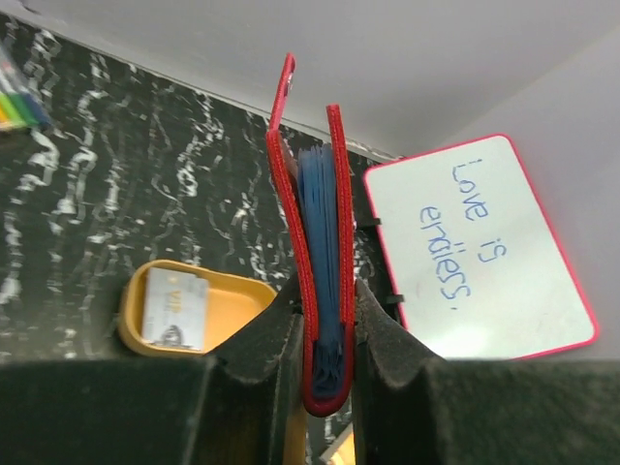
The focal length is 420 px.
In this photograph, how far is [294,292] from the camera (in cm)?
12.7

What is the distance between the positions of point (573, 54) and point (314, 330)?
0.876 m

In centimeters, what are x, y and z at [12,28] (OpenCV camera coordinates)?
(-36.7, -25.2, 53.8)

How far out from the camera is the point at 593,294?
656 millimetres

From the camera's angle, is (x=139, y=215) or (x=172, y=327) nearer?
(x=172, y=327)

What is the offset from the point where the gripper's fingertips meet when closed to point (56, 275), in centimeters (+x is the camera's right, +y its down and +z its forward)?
(-27.0, 2.6, 30.0)

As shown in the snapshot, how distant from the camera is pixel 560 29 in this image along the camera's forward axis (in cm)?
68.4

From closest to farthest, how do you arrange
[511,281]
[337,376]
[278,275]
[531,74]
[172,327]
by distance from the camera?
[337,376] < [172,327] < [278,275] < [511,281] < [531,74]

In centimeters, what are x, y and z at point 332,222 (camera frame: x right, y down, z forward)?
(0.6, -0.3, 10.8)

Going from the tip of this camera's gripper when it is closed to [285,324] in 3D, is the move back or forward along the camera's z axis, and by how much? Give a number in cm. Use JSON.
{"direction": "back", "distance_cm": 4.9}

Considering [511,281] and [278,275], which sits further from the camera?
[511,281]

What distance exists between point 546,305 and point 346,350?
0.693 m

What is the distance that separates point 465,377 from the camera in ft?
0.105

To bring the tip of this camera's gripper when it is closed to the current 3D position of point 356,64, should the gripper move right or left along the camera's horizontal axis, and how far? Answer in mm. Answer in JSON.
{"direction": "right", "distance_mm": 71}

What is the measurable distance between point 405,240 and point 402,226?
0.030m

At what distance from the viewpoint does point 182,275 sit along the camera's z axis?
49.9 cm

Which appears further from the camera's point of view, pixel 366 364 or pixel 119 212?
pixel 119 212

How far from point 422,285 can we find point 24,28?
0.685 metres

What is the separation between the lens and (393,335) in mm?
91

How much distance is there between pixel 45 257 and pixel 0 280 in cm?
4.4

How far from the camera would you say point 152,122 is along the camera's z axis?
1.988 ft

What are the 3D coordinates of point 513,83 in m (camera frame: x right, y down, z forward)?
(0.403, -0.293, 0.800)

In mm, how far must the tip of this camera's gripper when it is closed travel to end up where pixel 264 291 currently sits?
421

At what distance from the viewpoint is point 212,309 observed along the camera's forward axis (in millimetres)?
531

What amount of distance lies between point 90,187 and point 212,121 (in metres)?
0.232

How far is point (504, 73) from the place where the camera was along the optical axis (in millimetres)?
769

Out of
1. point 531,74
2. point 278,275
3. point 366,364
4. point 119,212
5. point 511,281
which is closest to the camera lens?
point 366,364
